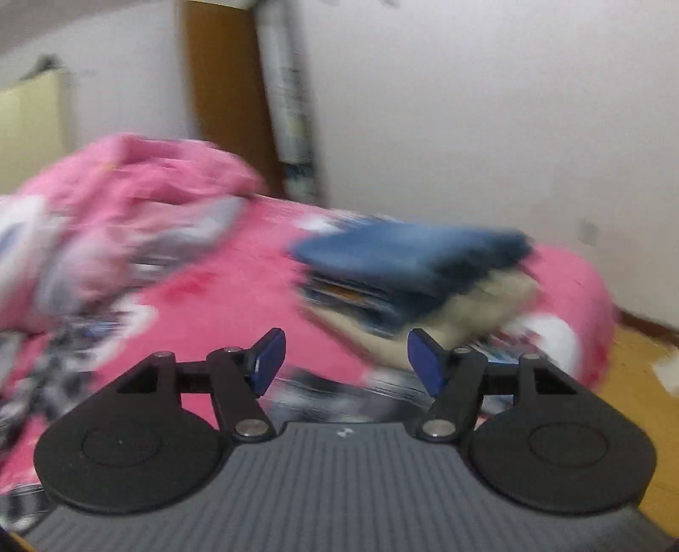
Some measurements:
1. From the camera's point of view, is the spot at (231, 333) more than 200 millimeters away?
yes
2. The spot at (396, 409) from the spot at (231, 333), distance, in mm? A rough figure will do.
251
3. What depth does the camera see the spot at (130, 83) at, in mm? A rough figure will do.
1802
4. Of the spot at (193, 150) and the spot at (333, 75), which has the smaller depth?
spot at (193, 150)
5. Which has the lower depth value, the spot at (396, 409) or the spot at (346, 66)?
spot at (396, 409)
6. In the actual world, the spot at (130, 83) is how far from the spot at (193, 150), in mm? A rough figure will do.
1716
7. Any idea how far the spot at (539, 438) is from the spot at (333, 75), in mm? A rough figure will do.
1995
